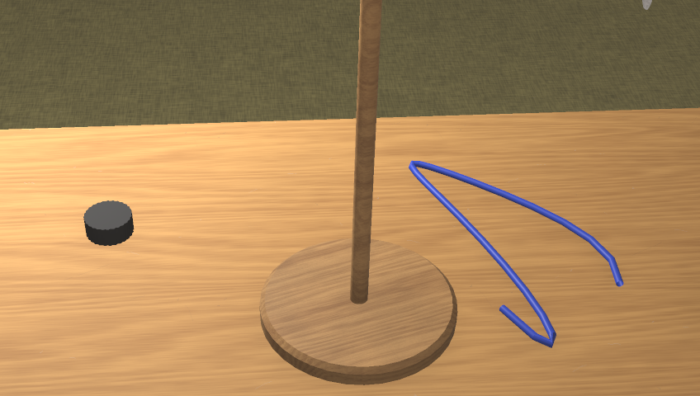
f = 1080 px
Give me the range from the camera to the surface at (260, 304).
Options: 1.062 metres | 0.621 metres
0.621 metres
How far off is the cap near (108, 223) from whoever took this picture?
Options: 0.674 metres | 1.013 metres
0.674 metres
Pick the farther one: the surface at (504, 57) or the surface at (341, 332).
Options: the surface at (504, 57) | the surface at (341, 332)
the surface at (504, 57)
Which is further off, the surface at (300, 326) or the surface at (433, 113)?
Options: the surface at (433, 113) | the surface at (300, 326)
the surface at (433, 113)
